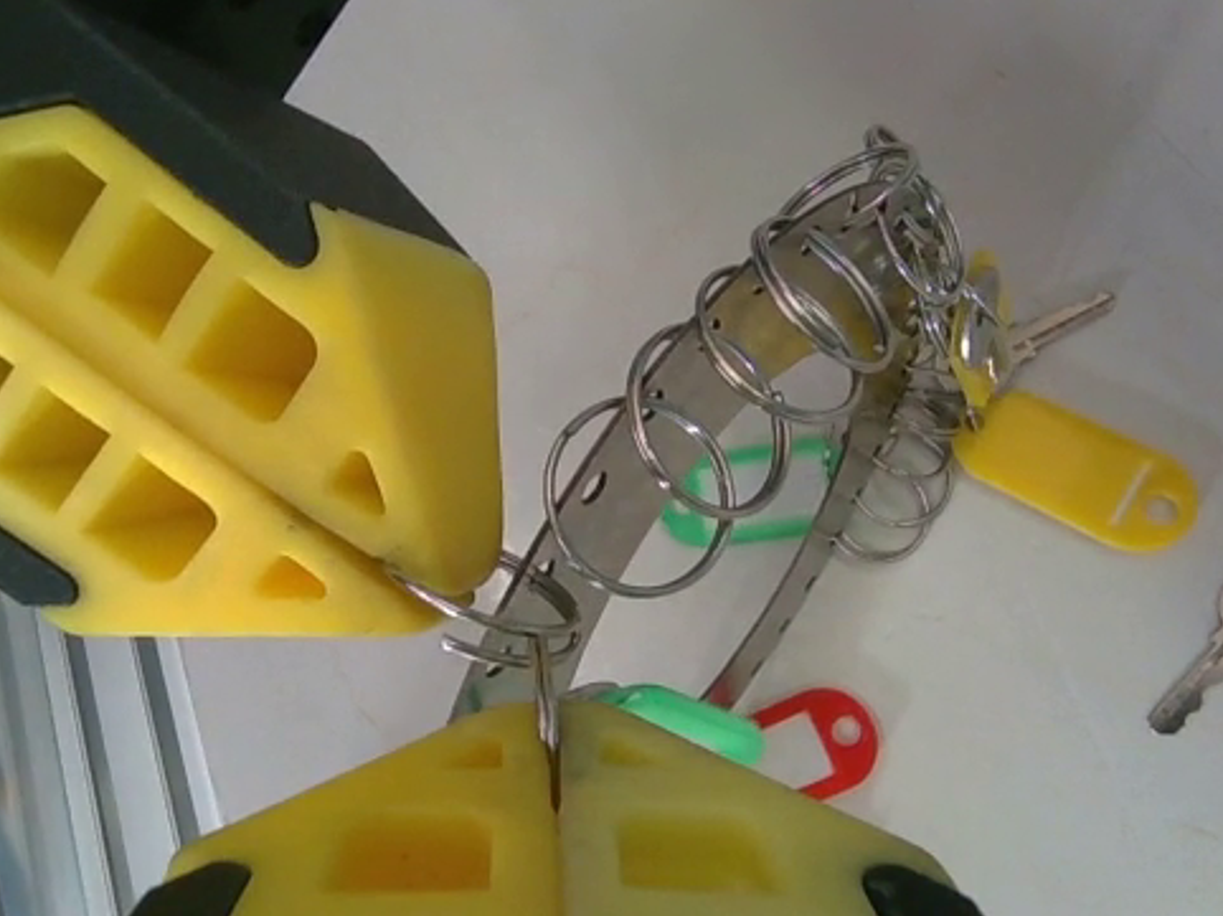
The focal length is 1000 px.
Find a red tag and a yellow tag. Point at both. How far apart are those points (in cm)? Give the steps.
Red tag: pixel (843, 726), depth ≈ 21.9 cm
Yellow tag: pixel (1051, 460), depth ≈ 21.0 cm
Gap across the image ≈ 7.2 cm
Depth gap = 21.9 - 21.0 = 0.9 cm
Straight-line distance = √(gap across the image² + depth gap²) = √(7.2² + 0.9²) = 7.3 cm
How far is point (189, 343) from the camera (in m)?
0.092
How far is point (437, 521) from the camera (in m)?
0.095
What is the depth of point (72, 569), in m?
0.100
